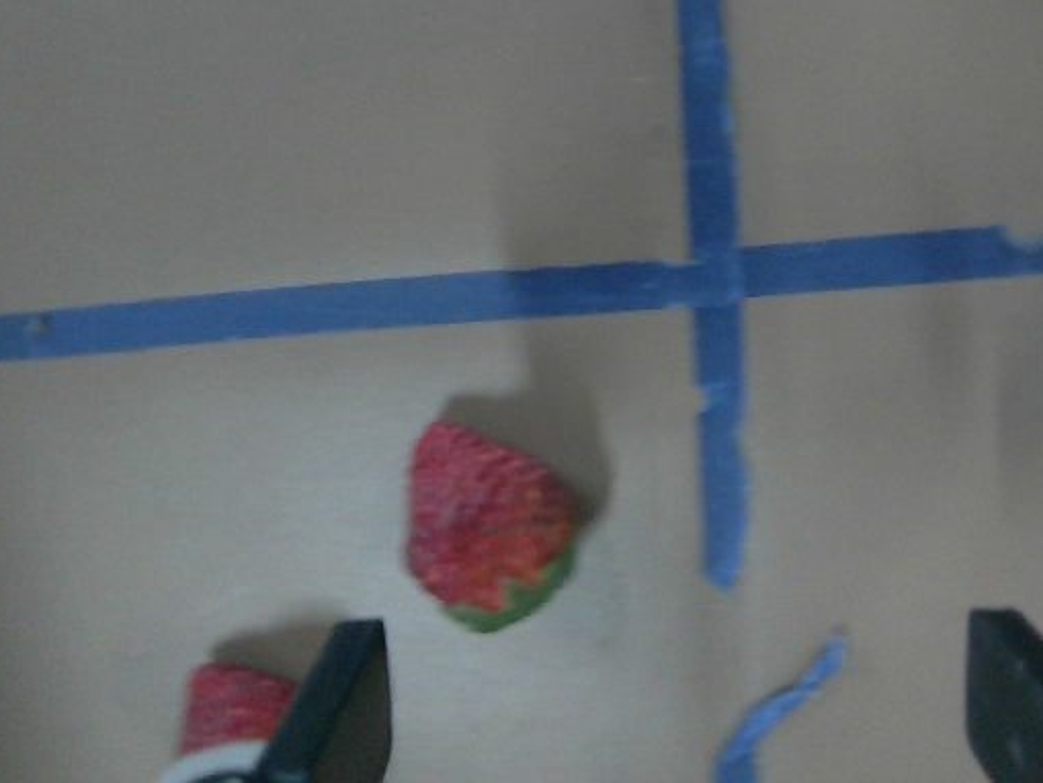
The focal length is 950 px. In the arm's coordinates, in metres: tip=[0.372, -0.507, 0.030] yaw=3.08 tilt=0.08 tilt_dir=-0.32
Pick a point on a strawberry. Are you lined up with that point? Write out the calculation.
Strawberry: pixel (494, 517)
Where the gripper would land: (673, 564)
Offset right in the image ≈ -0.033 m
Offset up in the image ≈ 0.015 m
Image right, in the arm's axes = (cos(yaw), sin(yaw)) = (cos(3.08), sin(3.08)) = (-0.998, 0.062)
Image up, in the arm's axes = (-sin(yaw), cos(yaw)) = (-0.062, -0.998)
Move = offset right · image right + offset up · image up = -0.033 · (-0.998, 0.062) + 0.015 · (-0.062, -0.998) = (0.032, -0.017) m
New position = tip + move = (0.372, -0.507) + (0.032, -0.017) = (0.404, -0.524) m
Distance to move = √(0.032² + (-0.017)²) = 0.036 m
Lined up (within 0.02 m)? 0.036 ≥ 0.02, so no
